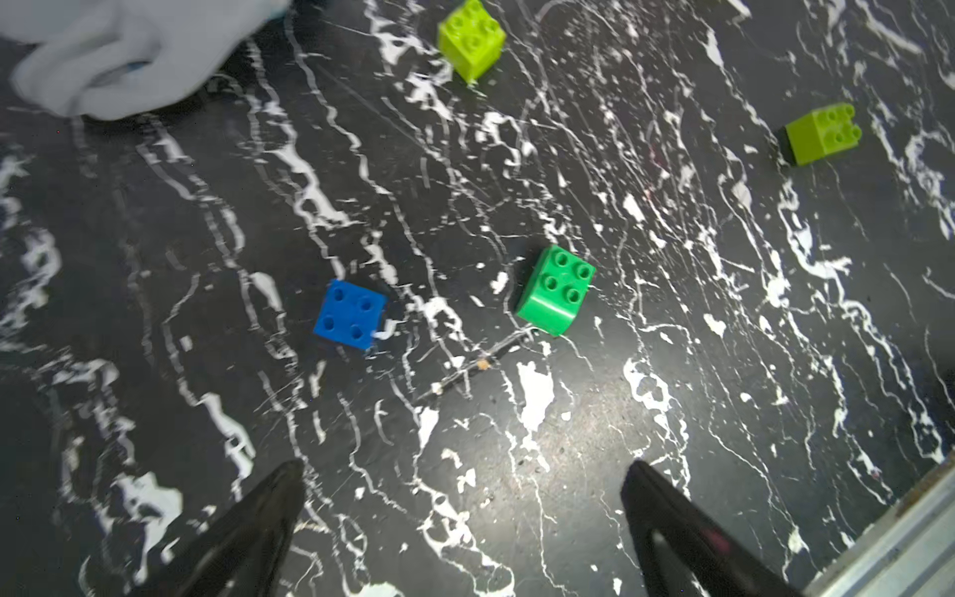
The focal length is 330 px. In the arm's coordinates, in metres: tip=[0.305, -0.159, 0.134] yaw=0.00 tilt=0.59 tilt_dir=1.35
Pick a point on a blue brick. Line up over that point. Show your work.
Blue brick: at (351, 314)
Spot straight below the gripper: (440, 397)
Error right in the picture ~ -0.053 m
Error up in the picture ~ 0.050 m
Picture right, in the arm's axes = (cos(yaw), sin(yaw)) = (cos(0.00), sin(0.00)) = (1.000, 0.000)
Picture up, in the arm's axes = (-sin(yaw), cos(yaw)) = (0.000, 1.000)
Move = error right * picture right + error up * picture up = -0.053 * (1.000, 0.000) + 0.050 * (0.000, 1.000) = (-0.053, 0.050) m
Target = tip + move = (0.305, -0.159) + (-0.053, 0.050) = (0.252, -0.109) m
Distance to move = sqrt((-0.053)**2 + 0.050**2) = 0.073 m
Lined up before the move (within 0.02 m)? 0.073 >= 0.02, so no
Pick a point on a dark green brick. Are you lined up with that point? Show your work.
Dark green brick: at (555, 289)
Spot straight below the gripper: (440, 397)
Error right in the picture ~ 0.069 m
Error up in the picture ~ 0.064 m
Picture right, in the arm's axes = (cos(yaw), sin(yaw)) = (cos(0.00), sin(0.00)) = (1.000, 0.000)
Picture up, in the arm's axes = (-sin(yaw), cos(yaw)) = (0.000, 1.000)
Move = error right * picture right + error up * picture up = 0.069 * (1.000, 0.000) + 0.064 * (0.000, 1.000) = (0.069, 0.064) m
Target = tip + move = (0.305, -0.159) + (0.069, 0.064) = (0.374, -0.095) m
Distance to move = sqrt(0.069**2 + 0.064**2) = 0.094 m
Lined up (within 0.02 m)? 0.094 >= 0.02, so no
